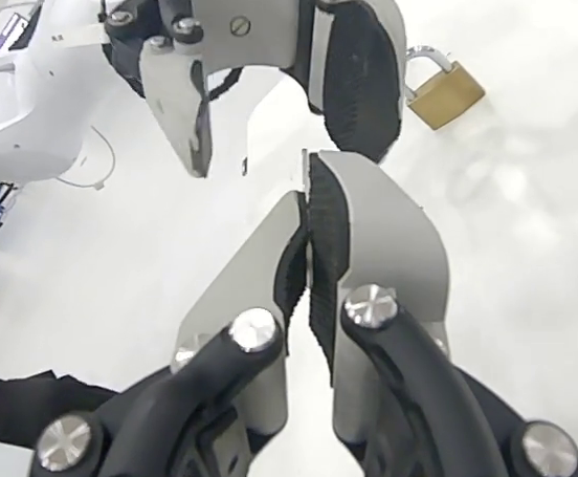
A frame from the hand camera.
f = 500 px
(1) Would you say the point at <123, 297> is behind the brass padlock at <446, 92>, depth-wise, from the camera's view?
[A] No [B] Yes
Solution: [B] Yes
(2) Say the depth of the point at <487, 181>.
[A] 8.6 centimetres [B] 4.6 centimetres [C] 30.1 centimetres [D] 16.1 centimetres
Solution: [C] 30.1 centimetres
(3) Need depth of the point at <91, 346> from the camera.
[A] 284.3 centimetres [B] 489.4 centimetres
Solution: [A] 284.3 centimetres
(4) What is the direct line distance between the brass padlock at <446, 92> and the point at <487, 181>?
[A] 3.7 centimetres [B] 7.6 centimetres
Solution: [B] 7.6 centimetres
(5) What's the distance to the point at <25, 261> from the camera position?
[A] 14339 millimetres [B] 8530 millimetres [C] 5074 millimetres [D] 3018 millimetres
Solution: [C] 5074 millimetres
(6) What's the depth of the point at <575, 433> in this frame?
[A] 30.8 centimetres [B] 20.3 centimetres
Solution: [B] 20.3 centimetres
